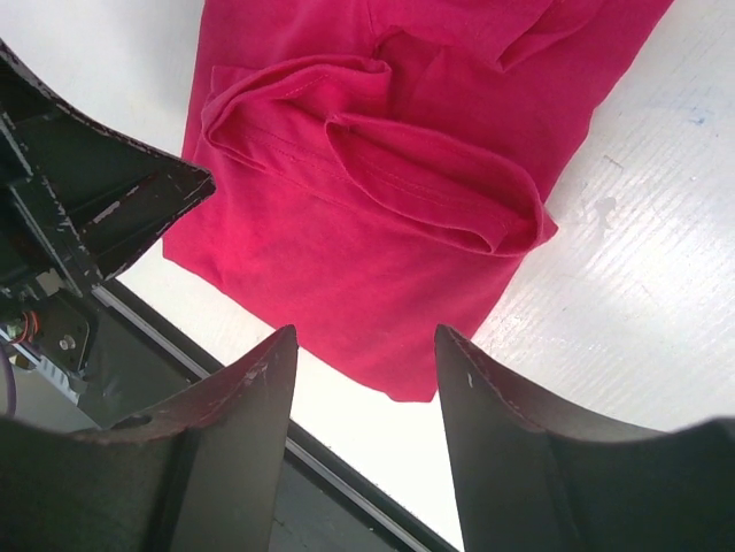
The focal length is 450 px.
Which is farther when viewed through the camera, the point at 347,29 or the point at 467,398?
the point at 347,29

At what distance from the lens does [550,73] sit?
20.7 cm

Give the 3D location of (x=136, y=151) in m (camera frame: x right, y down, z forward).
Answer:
(-0.096, -0.054, 0.184)

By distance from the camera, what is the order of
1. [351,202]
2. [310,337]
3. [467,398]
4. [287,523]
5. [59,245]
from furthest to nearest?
[287,523]
[310,337]
[351,202]
[59,245]
[467,398]

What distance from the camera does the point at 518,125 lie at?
219mm

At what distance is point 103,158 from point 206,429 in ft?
0.489

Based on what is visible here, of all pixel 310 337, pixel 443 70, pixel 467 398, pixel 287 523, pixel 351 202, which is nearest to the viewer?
pixel 467 398

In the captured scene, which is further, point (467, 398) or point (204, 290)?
point (204, 290)

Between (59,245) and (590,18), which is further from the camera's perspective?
(590,18)

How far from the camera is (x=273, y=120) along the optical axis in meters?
0.255

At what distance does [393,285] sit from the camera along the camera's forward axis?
0.858ft

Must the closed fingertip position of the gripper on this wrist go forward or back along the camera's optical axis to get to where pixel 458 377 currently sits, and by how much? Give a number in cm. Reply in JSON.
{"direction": "back", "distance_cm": 3.9}

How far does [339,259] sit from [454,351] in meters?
0.157

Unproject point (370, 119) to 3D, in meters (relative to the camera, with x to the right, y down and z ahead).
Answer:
(0.001, -0.079, 0.218)

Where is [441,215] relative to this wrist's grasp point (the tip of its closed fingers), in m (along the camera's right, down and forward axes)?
(0.037, -0.050, 0.073)

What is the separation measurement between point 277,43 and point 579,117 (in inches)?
6.45

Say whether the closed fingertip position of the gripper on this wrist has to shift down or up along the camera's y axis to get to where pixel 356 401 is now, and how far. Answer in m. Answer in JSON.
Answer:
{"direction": "down", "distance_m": 0.067}

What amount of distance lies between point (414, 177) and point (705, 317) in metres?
0.161

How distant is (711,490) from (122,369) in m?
0.445

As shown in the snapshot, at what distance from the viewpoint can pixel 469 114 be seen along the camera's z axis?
8.81 inches

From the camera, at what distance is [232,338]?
0.343m

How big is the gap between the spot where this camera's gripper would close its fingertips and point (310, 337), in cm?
14.5

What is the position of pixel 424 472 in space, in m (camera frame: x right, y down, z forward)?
(0.039, 0.134, 0.315)

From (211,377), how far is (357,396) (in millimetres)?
227

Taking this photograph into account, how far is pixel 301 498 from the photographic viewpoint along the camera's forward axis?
367mm

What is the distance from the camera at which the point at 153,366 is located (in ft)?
1.258

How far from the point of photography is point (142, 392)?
1.304ft
